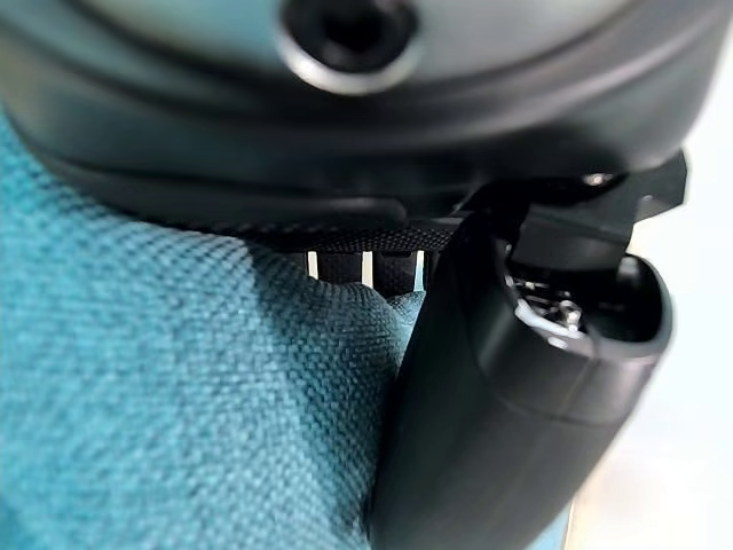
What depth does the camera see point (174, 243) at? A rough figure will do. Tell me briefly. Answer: Point (174, 243) sits about 0.06 metres away.
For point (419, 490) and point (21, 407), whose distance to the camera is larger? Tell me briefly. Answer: The more distant is point (419, 490).
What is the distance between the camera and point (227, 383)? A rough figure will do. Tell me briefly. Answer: Depth: 0.06 metres.
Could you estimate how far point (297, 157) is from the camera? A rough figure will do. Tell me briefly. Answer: It's roughly 0.05 metres from the lens.
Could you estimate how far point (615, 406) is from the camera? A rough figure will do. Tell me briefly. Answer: It's 0.06 metres away.
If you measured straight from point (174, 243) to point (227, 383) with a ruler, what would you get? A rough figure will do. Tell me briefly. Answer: About 0.03 metres, straight-line.
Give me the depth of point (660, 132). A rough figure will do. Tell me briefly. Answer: Maybe 0.05 metres.
